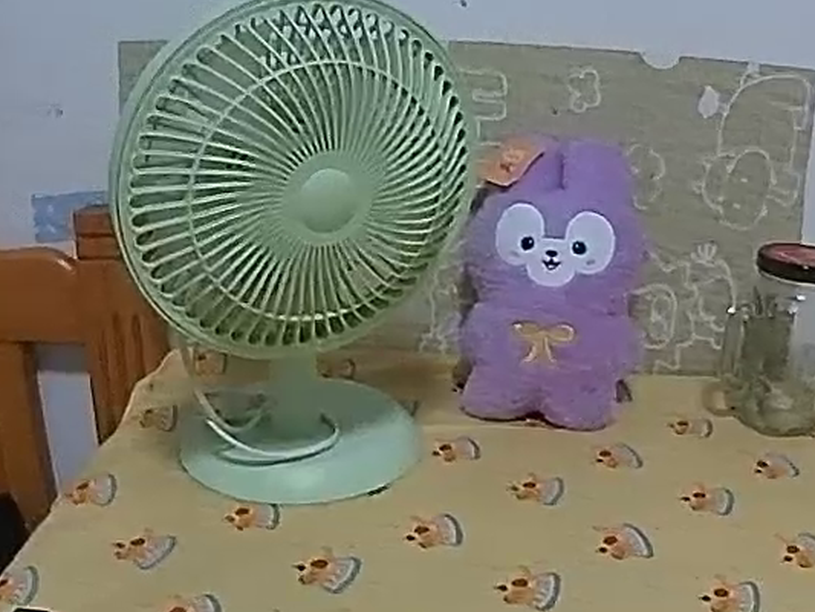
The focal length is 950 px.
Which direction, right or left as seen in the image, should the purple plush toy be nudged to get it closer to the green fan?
Left.
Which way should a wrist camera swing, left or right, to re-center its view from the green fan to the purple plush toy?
Right.
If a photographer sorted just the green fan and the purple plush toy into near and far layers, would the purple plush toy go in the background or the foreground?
The background.
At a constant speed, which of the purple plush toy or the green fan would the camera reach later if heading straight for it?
The purple plush toy.
